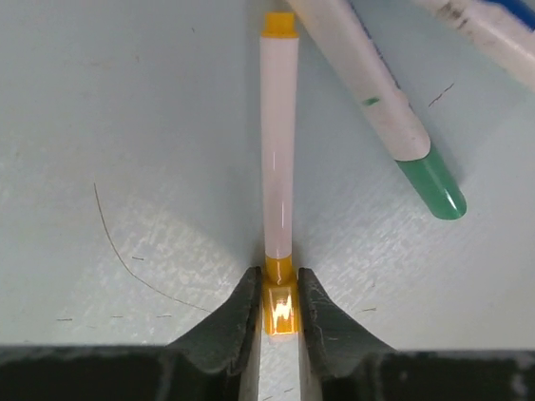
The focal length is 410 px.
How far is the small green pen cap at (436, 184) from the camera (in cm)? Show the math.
Actual span ≈ 1.1 cm
Edge pixels: (419, 194), (450, 176)
Apparent span = √((450 - 419)² + (194 - 176)²) = 36 px
Distance = focal length · actual span / apparent span = 410 · 1.1 / 36 = 12.5 cm
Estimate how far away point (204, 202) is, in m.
0.132
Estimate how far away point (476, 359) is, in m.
0.034
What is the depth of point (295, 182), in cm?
13.3
